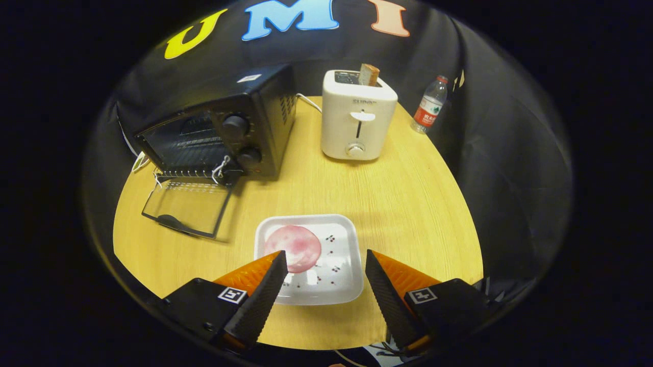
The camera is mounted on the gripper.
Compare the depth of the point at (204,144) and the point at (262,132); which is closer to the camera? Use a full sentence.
Of the point at (262,132) and the point at (204,144), the one nearer the lens is the point at (262,132).
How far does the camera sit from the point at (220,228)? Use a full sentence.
The camera's distance to the point at (220,228) comes out to 229 millimeters.
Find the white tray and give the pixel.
(343,285)
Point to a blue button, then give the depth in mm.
The camera can't see the blue button from here.
